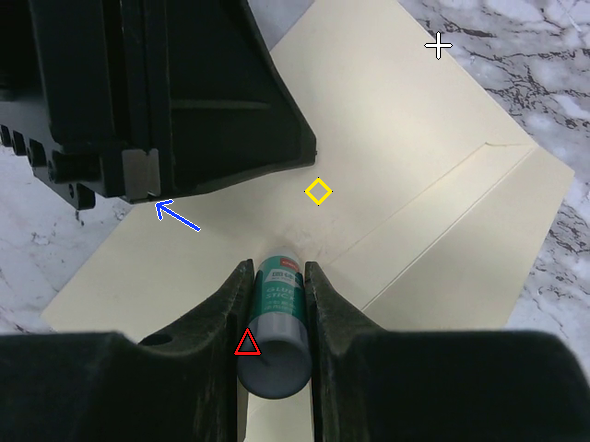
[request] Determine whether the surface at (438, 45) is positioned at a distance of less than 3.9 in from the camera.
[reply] No
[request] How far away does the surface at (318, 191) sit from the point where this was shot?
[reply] 6.4 in
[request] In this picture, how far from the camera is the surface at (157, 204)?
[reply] 6.7 in
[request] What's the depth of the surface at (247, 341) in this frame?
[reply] 3.9 in
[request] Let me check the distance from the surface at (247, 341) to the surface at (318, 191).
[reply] 3.2 in
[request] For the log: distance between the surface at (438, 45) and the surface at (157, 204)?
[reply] 5.6 in
